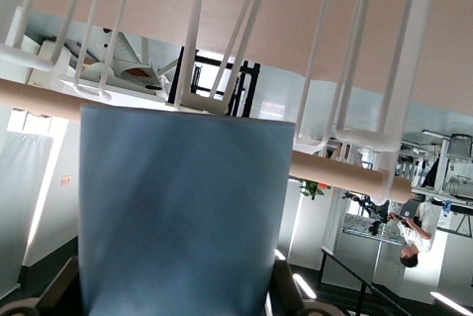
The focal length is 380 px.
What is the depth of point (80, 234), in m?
0.123
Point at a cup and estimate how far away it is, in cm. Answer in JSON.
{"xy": [181, 222], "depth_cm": 10.6}
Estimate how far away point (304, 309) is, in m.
0.116
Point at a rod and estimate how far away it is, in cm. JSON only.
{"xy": [12, 93], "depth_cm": 19.7}
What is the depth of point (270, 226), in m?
0.118
